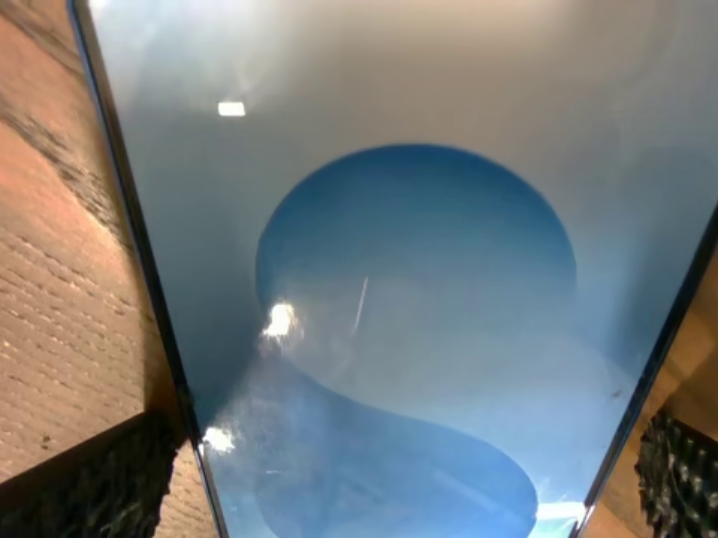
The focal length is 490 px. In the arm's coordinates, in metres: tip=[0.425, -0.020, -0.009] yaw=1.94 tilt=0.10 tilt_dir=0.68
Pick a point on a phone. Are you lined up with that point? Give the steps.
Phone: at (431, 177)
Where the gripper would land: (405, 441)
Error right in the image ≈ 0.003 m
Error up in the image ≈ 0.057 m
Image right, in the arm's axes = (cos(yaw), sin(yaw)) = (cos(1.94), sin(1.94)) = (-0.361, 0.933)
Image up, in the arm's axes = (-sin(yaw), cos(yaw)) = (-0.933, -0.361)
Move = error right · image right + error up · image up = 0.003 · (-0.361, 0.933) + 0.057 · (-0.933, -0.361) = (-0.054, -0.018) m
Goal = tip + move = (0.425, -0.020) + (-0.054, -0.018) = (0.371, -0.038) m
Distance to move = √((-0.054)² + (-0.018)²) = 0.057 m
Lined up (within 0.02 m)? 0.057 ≥ 0.02, so no
